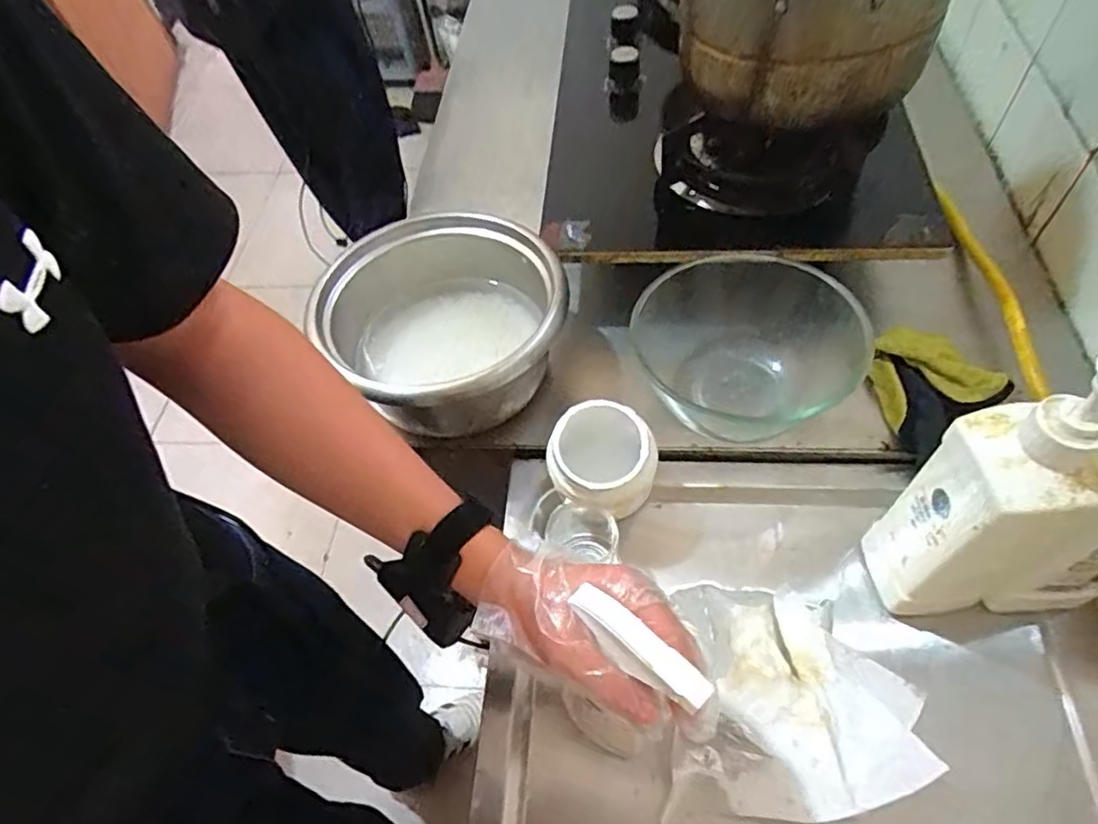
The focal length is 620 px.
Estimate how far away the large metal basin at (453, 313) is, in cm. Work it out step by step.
Endpoints: (305, 323), (565, 323)
Physical size ≈ 28.1 cm
Size in pixels = 565 - 305 = 260 px
Depth = focal length * physical size / size in pixels = 620 * 28.1 / 260 = 67.0 cm
